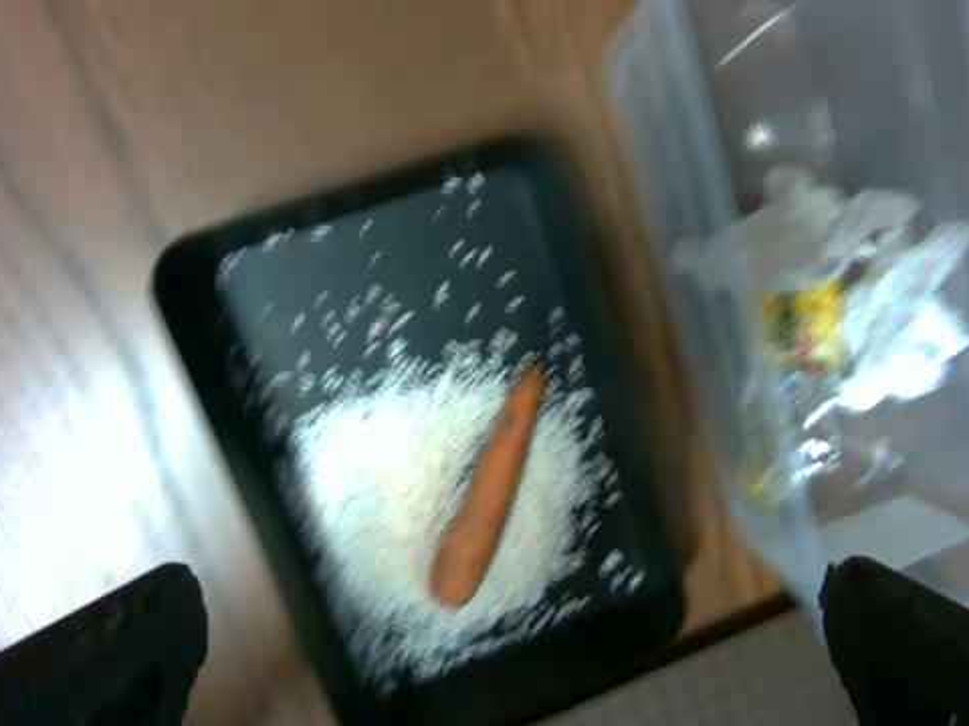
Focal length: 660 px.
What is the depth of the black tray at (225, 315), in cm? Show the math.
Physical size ≈ 20.2 cm
Opposite edges: (249, 508), (628, 395)
Size in pixels = √((628 − 249)² + (508 − 395)²) = 395 px
Distance = focal length × physical size / size in pixels = 660 × 20.2 / 395 = 33.8 cm
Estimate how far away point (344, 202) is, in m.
0.317
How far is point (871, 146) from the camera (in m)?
0.331
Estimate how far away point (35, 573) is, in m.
0.321
